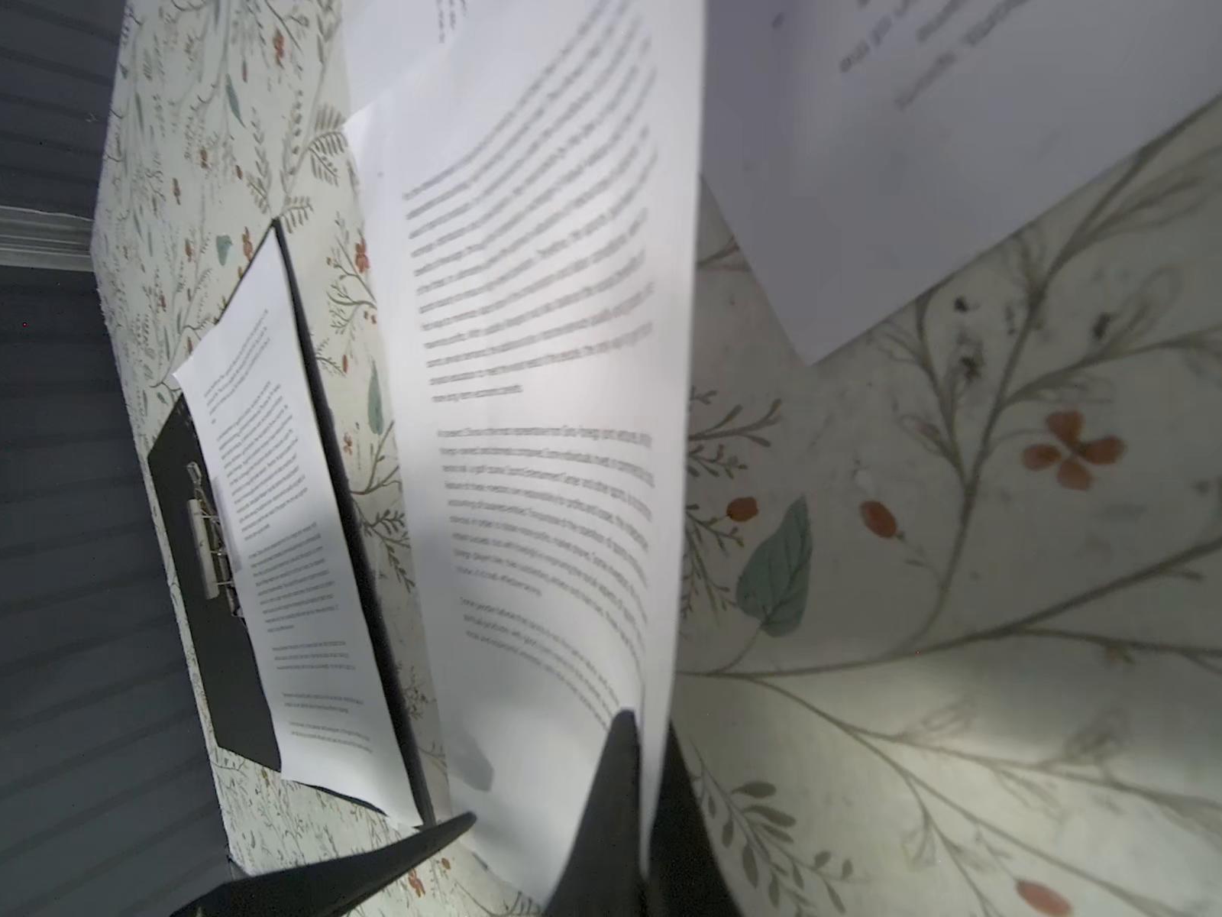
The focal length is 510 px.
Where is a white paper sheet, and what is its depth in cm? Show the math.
Position in the image: (240, 377)
Edge pixels: (226, 308), (346, 794)
Size in the image = sqrt((346 - 226)**2 + (794 - 308)**2) = 501 px
True size ~ 29.8 cm
Depth = focal length * true size / size in the image = 510 * 29.8 / 501 = 30.3 cm
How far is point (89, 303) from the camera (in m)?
0.652
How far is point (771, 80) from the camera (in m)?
0.105
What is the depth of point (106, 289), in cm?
59.6
